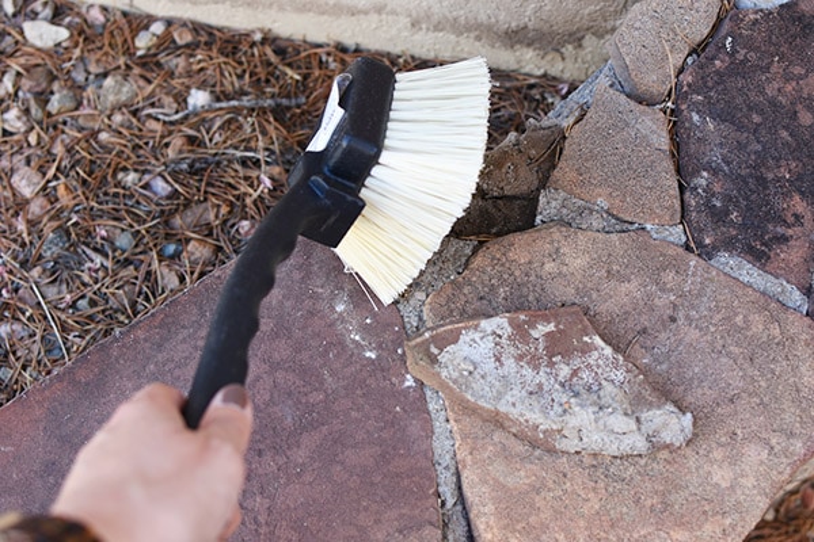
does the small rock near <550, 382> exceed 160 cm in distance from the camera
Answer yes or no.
no
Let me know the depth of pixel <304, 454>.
about 80.7 cm
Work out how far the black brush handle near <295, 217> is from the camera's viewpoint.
about 71.9 cm
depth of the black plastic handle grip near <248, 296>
about 67.0 cm
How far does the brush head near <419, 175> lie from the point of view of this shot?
about 75.1 cm
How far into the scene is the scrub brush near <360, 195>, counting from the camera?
about 75.5 cm
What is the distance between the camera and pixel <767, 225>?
about 81.1 cm
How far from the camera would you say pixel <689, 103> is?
about 83.4 cm
